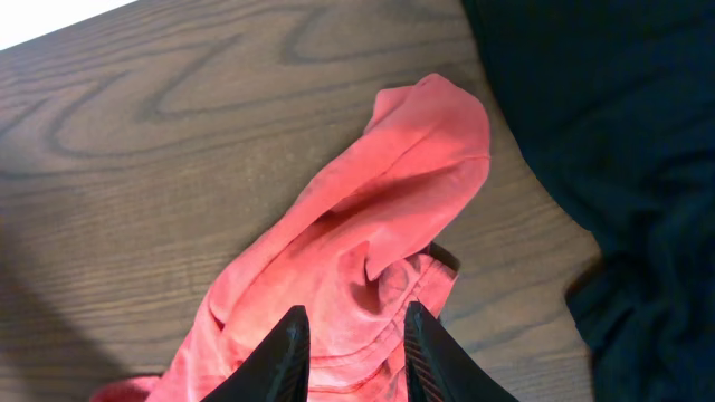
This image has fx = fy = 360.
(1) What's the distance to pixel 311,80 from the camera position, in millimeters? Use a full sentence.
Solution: Pixel 311,80 appears at a camera distance of 285 millimeters.
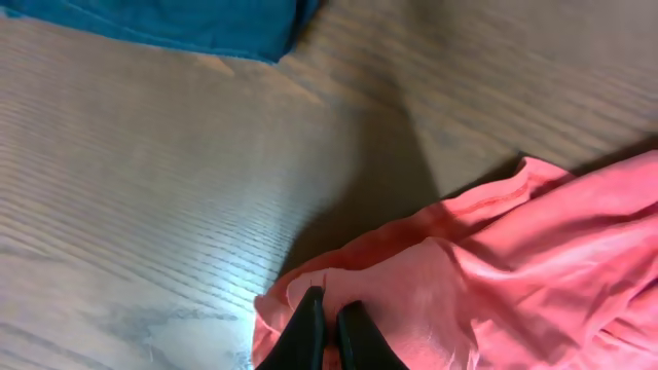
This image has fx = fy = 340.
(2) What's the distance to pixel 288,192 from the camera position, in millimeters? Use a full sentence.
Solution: Pixel 288,192 appears at a camera distance of 262 millimeters.
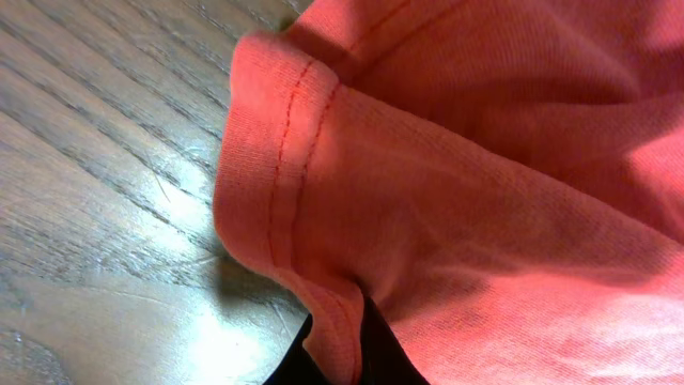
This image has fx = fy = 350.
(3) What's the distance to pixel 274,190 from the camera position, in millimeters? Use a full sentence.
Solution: Pixel 274,190 appears at a camera distance of 82 millimeters.
